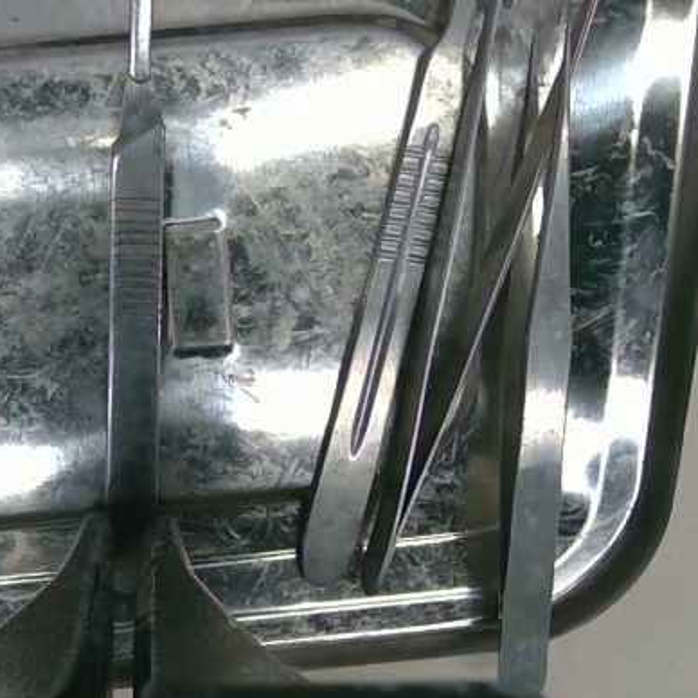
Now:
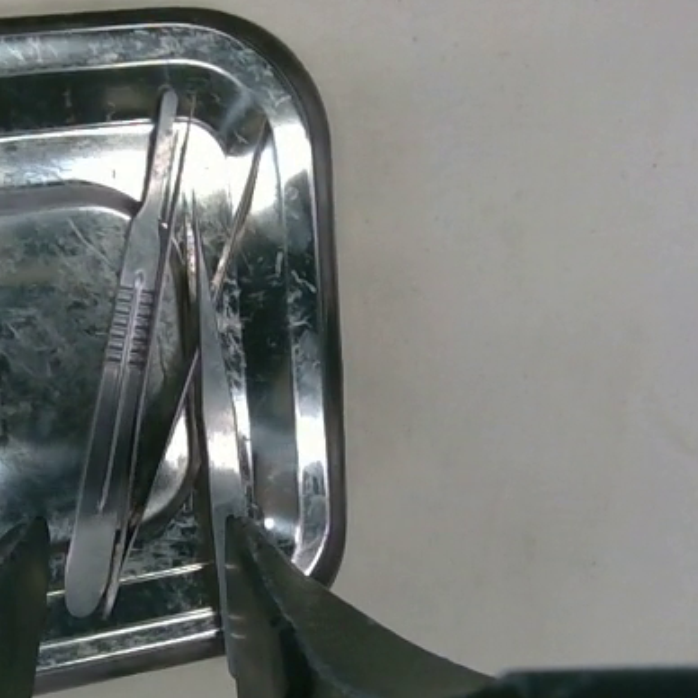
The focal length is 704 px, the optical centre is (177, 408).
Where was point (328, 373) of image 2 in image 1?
[674, 288]
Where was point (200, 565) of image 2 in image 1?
[455, 535]
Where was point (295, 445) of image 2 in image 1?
[606, 386]
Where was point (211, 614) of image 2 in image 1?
[466, 598]
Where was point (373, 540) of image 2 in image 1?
[688, 522]
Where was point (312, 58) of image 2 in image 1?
out of view
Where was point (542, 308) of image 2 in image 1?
out of view
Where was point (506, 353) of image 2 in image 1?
out of view
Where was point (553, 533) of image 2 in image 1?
out of view
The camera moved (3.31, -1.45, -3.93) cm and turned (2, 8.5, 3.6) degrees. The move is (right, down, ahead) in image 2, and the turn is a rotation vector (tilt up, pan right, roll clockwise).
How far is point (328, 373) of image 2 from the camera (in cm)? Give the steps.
Same point in image 1: (674, 288)
Lens distortion: too large to triangulate
Depth ≈ 18.5 cm
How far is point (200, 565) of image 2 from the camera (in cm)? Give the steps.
Same point in image 1: (455, 535)
Lens distortion: small
Without the rotation = (455, 535) rotated by (-2, -8.5, -3.6) degrees = (349, 540)
Parallax in x = 349 - 200 = 149 px
Pixels from centre = 349 - 177 = 172 px
Depth = (focal length * move right - pixels from centre * move ahead) / parallax = (704 * 3.31 - 172 * (-3.93)) / 149 = (2330.24 - (-675.96)) / 149 = 3006.2 / 149 = 20.2 cm
